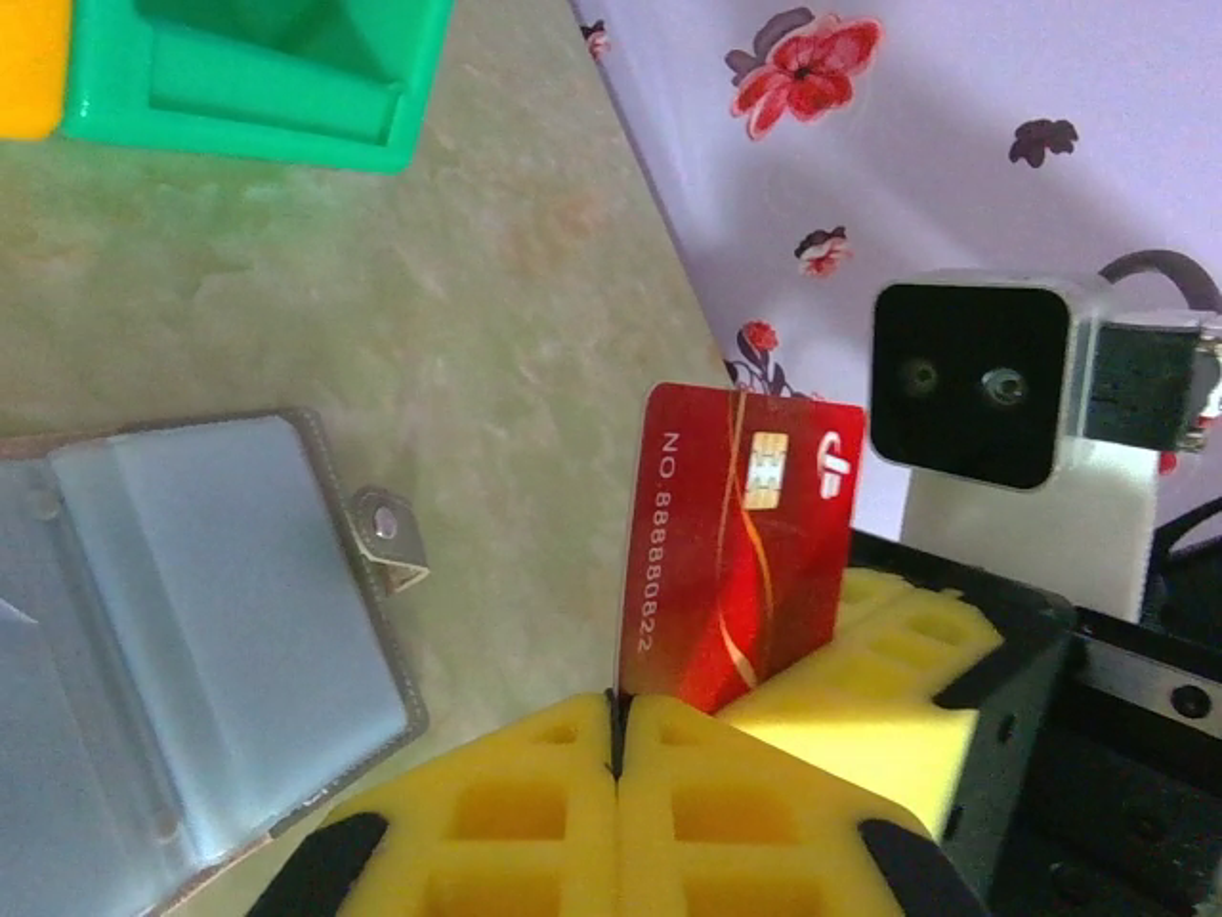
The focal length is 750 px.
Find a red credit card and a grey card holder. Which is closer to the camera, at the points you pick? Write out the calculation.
Red credit card: at (745, 476), depth ≈ 9.9 cm
Grey card holder: at (205, 677), depth ≈ 16.9 cm
Depths: 9.9 < 16.9
Closer to the camera: red credit card
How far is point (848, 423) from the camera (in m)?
0.113
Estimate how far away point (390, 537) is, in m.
0.224
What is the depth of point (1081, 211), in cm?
52.7
